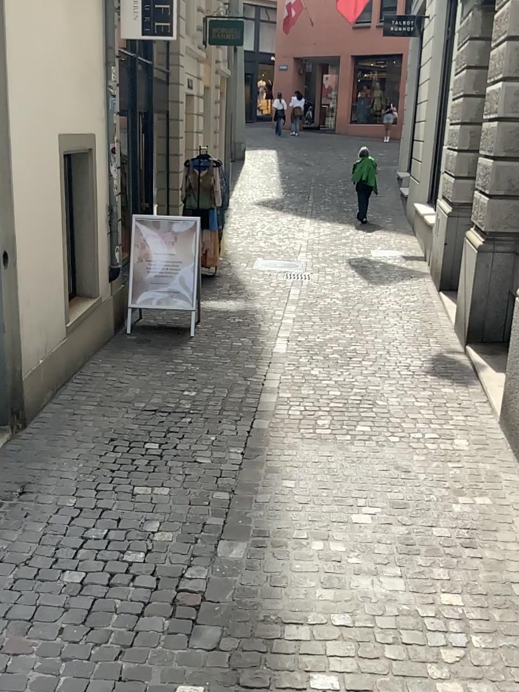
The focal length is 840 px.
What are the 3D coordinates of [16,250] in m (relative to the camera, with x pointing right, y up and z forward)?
(-1.37, 0.54, 4.76)

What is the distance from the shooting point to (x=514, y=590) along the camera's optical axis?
3371mm

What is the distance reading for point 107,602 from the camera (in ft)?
10.5

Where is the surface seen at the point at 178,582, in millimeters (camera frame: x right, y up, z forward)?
(-331, -967, 3384)

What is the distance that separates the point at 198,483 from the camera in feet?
14.5

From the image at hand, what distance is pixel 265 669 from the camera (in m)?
2.80

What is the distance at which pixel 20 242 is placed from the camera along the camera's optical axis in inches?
191

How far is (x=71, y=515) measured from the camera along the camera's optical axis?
394 centimetres

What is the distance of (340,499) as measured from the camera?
4244 millimetres

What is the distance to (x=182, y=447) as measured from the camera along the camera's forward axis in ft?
16.1

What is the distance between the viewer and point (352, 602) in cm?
325

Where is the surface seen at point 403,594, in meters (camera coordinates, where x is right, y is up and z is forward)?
(0.58, -0.99, 3.32)
